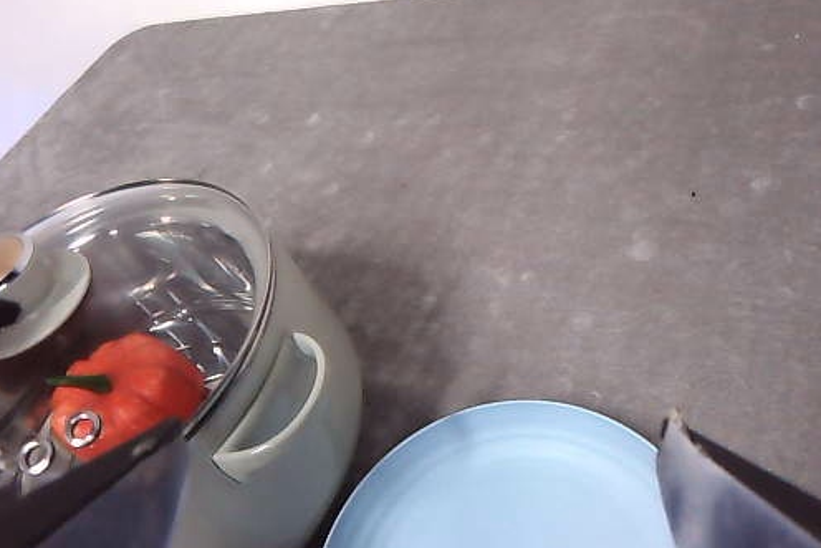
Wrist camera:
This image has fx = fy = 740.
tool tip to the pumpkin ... 30.9 centimetres
